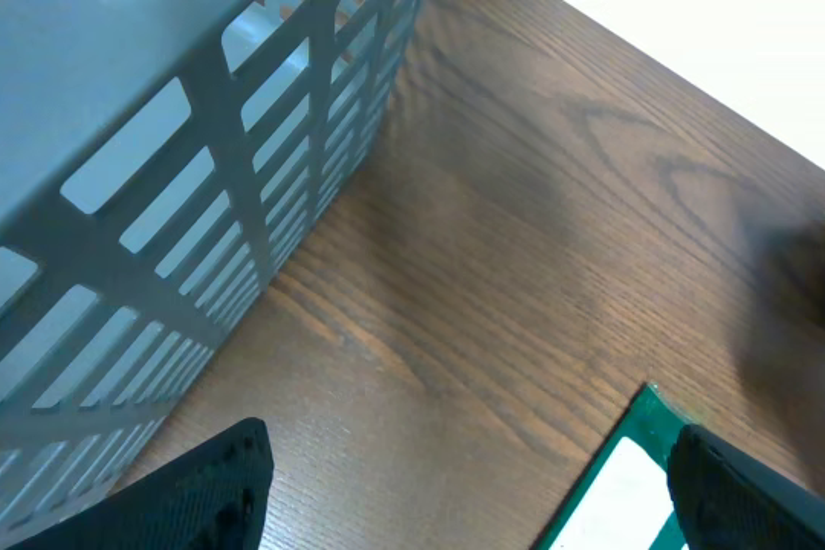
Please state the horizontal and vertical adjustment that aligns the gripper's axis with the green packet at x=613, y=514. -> It's 9.5 centimetres to the right and 20.6 centimetres down in the gripper's frame.
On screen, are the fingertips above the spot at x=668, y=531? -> Yes.
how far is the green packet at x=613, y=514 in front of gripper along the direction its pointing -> 14.8 centimetres or so.
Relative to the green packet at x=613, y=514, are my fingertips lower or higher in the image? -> The fingertips are higher in the image.
